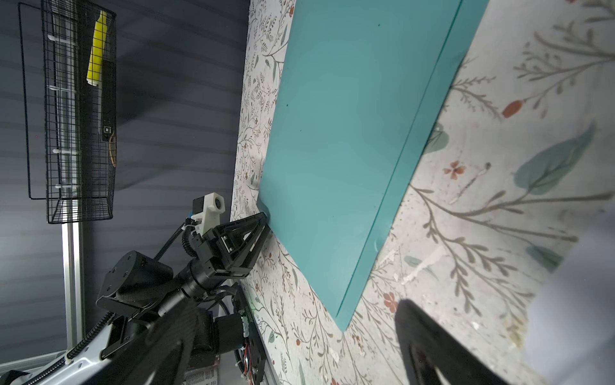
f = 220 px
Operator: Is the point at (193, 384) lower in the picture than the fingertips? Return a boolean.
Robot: True
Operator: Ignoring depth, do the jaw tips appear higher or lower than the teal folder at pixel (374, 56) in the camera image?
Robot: Lower
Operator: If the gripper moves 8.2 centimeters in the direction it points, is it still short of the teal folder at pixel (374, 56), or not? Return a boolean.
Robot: True
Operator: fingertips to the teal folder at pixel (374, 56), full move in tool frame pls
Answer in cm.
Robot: 7.1 right / 9.8 up / 15.4 forward
